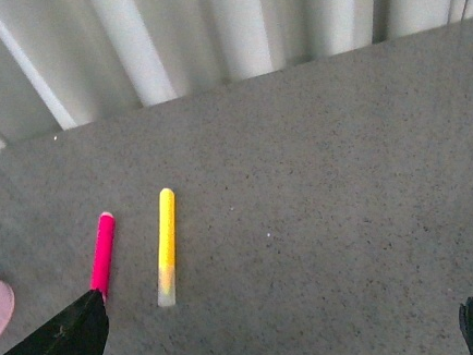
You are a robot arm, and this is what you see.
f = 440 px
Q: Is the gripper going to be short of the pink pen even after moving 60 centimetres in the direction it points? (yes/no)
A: no
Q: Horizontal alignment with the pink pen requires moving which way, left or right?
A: left
